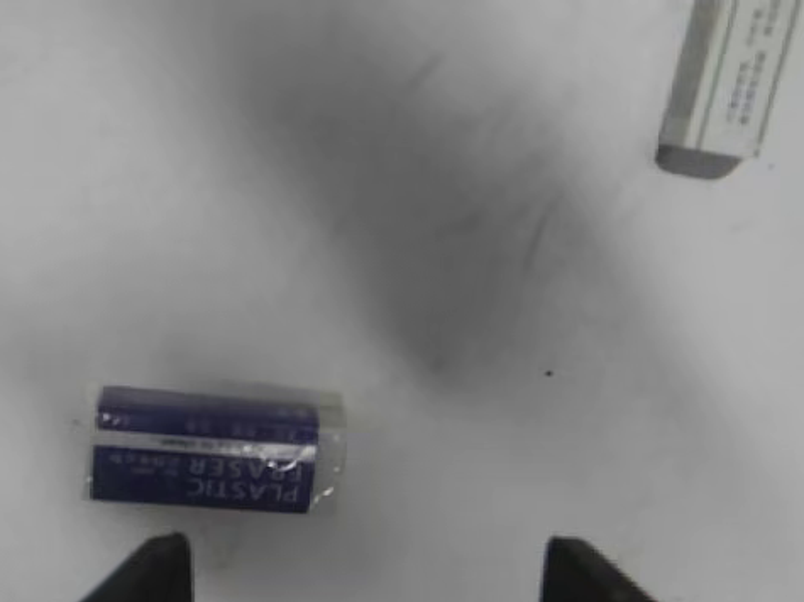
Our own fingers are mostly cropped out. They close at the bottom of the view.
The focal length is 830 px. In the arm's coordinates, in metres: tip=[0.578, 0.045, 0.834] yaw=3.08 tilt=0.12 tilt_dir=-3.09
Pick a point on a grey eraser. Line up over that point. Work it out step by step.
Grey eraser: pixel (728, 85)
Going straight down, the gripper lands at: (329, 436)
Error right in the image ≈ 0.074 m
Error up in the image ≈ 0.069 m
Image right, in the arm's axes = (cos(yaw), sin(yaw)) = (cos(3.08), sin(3.08)) = (-0.998, 0.062)
Image up, in the arm's axes = (-sin(yaw), cos(yaw)) = (-0.062, -0.998)
Move = error right * image right + error up * image up = 0.074 * (-0.998, 0.062) + 0.069 * (-0.062, -0.998) = (-0.078, -0.064) m
Target = tip + move = (0.578, 0.045) + (-0.078, -0.064) = (0.500, -0.019) m
Length of the move = sqrt((-0.078)^2 + (-0.064)^2) = 0.101 m
Already lined up (within 0.02 m)? 0.101 >= 0.02, so no
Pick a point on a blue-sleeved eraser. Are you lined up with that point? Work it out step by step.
Blue-sleeved eraser: pixel (209, 450)
Going straight down, the gripper lands at: (329, 436)
Error right in the image ≈ -0.024 m
Error up in the image ≈ 0.002 m
Image right, in the arm's axes = (cos(yaw), sin(yaw)) = (cos(3.08), sin(3.08)) = (-0.998, 0.062)
Image up, in the arm's axes = (-sin(yaw), cos(yaw)) = (-0.062, -0.998)
Move = error right * image right + error up * image up = -0.024 * (-0.998, 0.062) + 0.002 * (-0.062, -0.998) = (0.024, -0.003) m
Target = tip + move = (0.578, 0.045) + (0.024, -0.003) = (0.602, 0.042) m
Length of the move = sqrt(0.024^2 + (-0.003)^2) = 0.024 m
Lined up (within 0.02 m)? 0.024 >= 0.02, so no
